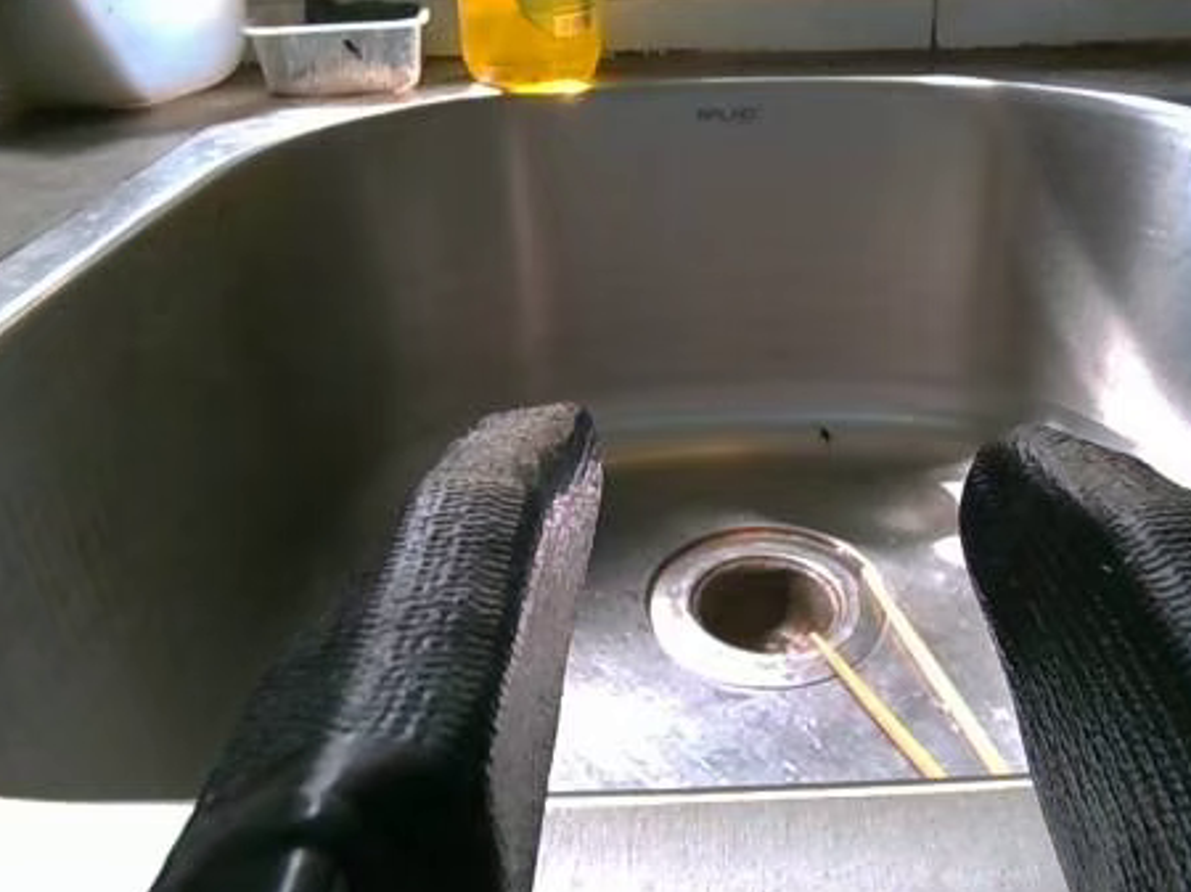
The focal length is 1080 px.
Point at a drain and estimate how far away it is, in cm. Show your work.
Position in the image: (739, 596)
Endpoints: (649, 607), (874, 607)
Span in the image = 874 - 649 = 225 px
Actual span ≈ 10.1 cm
Distance = focal length · actual span / span in the image = 1080 · 10.1 / 225 = 48.5 cm
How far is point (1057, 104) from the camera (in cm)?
51.1
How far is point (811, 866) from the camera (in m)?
0.118
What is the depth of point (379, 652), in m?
0.062
